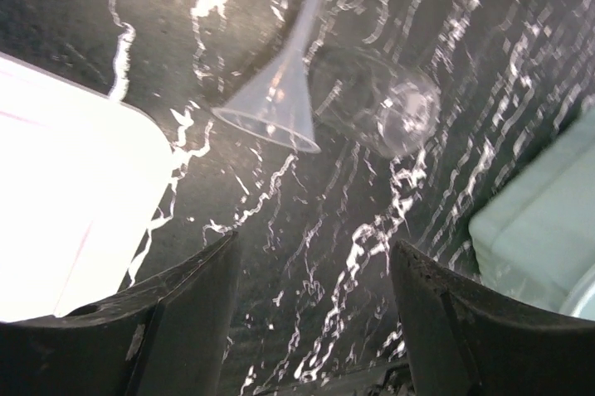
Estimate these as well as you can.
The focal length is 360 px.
Measured at the fingertips, my distance to the funnel is 0.113 m.
In the gripper's forward direction, the gap from the tips to the light teal bin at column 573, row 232 measures 0.121 m.
The arm's lateral step to align the jaws with the light teal bin is 0.257 m right.
